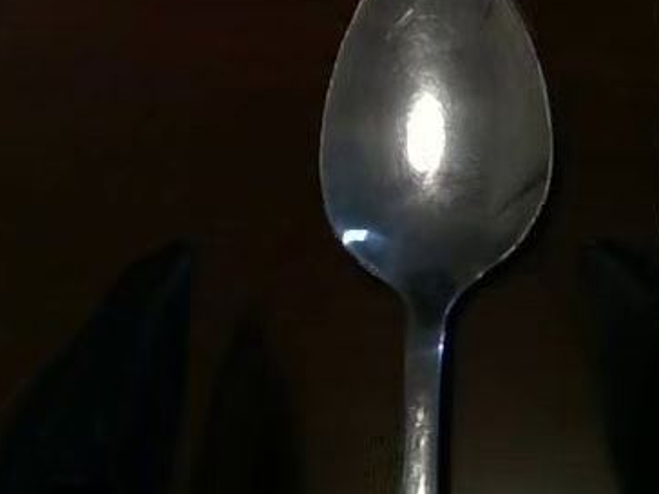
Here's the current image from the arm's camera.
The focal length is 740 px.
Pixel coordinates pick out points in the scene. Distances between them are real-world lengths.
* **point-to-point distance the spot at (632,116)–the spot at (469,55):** 2.6 centimetres
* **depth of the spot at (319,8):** 12.9 centimetres
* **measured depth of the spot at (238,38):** 12.9 centimetres
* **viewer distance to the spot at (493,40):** 11.3 centimetres
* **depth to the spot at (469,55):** 11.4 centimetres
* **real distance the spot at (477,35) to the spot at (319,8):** 3.1 centimetres
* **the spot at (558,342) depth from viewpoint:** 10.4 centimetres
